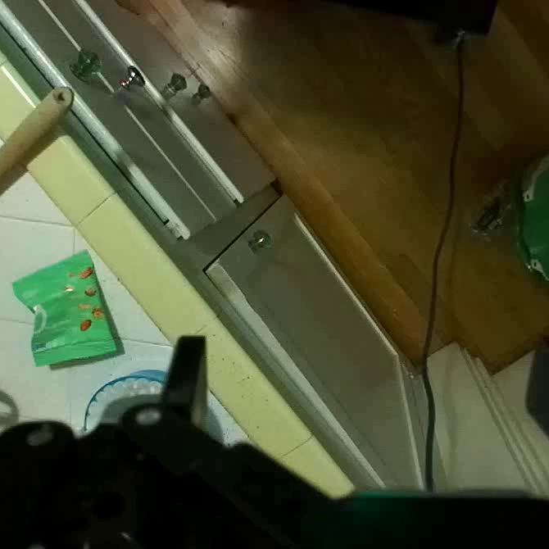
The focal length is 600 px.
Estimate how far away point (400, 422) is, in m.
0.977
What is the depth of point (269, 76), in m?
1.355
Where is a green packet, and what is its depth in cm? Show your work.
Position in the image: (61, 293)
Endpoints: (50, 266), (77, 359)
Apparent size = sqrt((77 - 50)^2 + (359 - 266)^2) = 97 px
True size: about 9.7 cm
Distance = focal length * true size / apparent size = 600 * 9.7 / 97 = 60.0 cm
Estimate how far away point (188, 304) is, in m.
0.583
